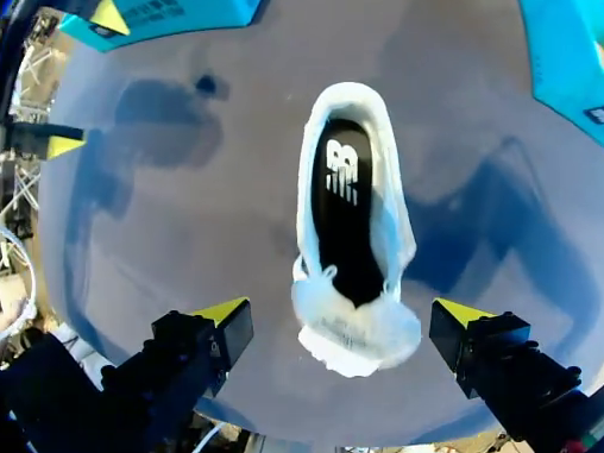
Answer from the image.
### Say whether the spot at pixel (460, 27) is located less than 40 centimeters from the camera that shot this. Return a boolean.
True

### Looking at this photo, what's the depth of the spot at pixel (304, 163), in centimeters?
About 18.1 centimeters

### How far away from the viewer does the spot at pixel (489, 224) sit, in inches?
About 9.5 inches

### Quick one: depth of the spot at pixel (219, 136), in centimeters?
About 27.3 centimeters

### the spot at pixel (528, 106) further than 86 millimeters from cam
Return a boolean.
True

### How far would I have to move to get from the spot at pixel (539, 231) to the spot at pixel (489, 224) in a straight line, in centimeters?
About 10.0 centimeters

